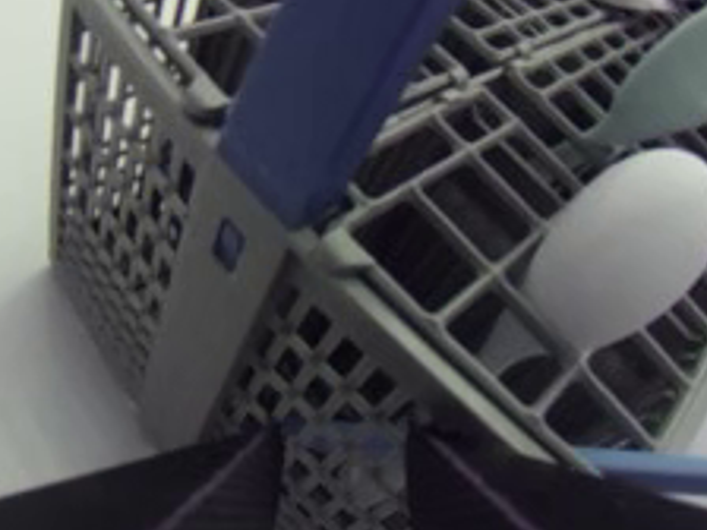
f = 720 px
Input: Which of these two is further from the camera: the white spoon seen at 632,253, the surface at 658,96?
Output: The surface at 658,96
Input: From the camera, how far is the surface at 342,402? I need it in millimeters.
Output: 122 mm
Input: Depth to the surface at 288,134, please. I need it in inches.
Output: 3.7 in
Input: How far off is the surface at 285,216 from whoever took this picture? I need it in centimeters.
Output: 10.2 cm
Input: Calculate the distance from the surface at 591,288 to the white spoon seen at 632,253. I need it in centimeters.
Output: 0.9 cm
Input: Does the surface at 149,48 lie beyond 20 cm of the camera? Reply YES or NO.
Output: NO
